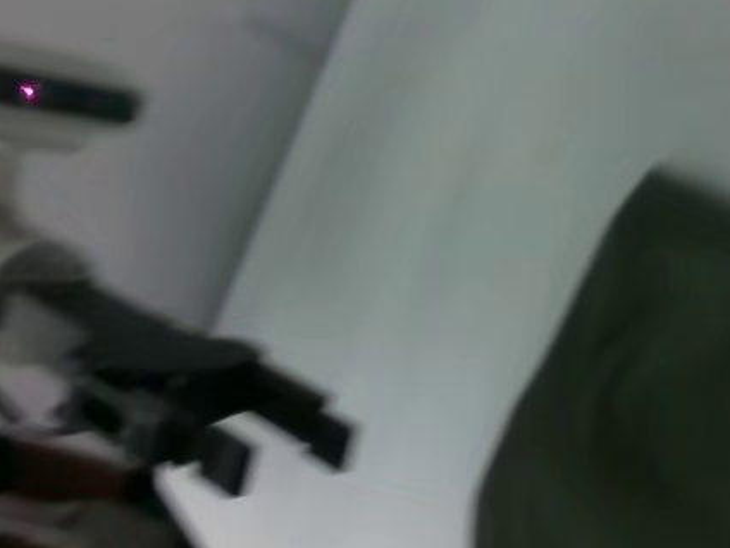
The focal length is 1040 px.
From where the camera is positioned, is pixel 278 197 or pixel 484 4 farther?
pixel 278 197

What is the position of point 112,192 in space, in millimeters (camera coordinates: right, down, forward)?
(-215, -71, 917)

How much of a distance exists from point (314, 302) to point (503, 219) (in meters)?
0.213

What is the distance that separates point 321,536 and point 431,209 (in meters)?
0.210

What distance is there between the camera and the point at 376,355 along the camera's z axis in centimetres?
65.3

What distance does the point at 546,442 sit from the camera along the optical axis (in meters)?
0.479

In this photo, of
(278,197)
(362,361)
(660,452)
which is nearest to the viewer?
(660,452)

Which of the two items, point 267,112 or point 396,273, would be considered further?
point 267,112

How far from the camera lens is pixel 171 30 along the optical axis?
2.953 feet

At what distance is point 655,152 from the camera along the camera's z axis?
49.0 centimetres

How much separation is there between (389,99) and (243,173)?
0.239 metres

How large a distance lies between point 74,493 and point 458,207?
234.8cm

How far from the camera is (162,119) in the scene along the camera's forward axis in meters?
0.919

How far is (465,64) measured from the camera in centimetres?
68.2

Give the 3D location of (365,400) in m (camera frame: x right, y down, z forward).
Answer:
(0.001, 0.078, 0.646)

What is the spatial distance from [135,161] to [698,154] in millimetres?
575

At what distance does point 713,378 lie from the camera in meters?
0.408

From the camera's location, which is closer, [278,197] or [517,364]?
[517,364]

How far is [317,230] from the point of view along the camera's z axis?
79.3 centimetres

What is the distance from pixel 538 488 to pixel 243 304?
43.9 centimetres

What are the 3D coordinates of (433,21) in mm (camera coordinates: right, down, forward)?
(49, -182, 745)

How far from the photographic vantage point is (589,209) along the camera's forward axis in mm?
518

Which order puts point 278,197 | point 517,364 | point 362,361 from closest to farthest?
point 517,364 → point 362,361 → point 278,197
